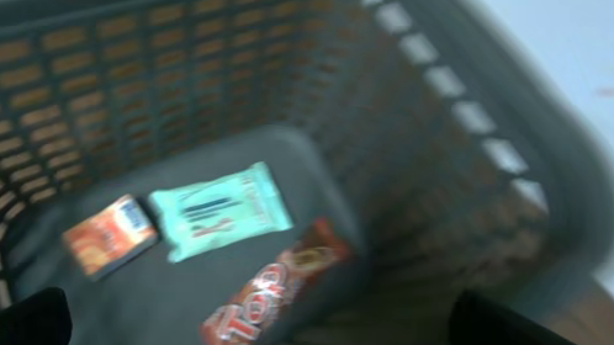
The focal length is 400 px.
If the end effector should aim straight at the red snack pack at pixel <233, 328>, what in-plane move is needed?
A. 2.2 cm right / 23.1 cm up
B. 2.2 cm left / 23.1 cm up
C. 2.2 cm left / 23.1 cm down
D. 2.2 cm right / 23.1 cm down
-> C
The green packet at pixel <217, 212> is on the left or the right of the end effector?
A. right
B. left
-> B
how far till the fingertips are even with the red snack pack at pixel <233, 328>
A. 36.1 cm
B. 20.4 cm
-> B
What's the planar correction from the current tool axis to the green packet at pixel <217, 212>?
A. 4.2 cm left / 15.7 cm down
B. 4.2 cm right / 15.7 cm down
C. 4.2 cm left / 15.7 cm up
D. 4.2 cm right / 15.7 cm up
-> A
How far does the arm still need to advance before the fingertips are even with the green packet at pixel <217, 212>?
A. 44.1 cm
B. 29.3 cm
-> B
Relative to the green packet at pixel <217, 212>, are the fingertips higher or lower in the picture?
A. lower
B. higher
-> A
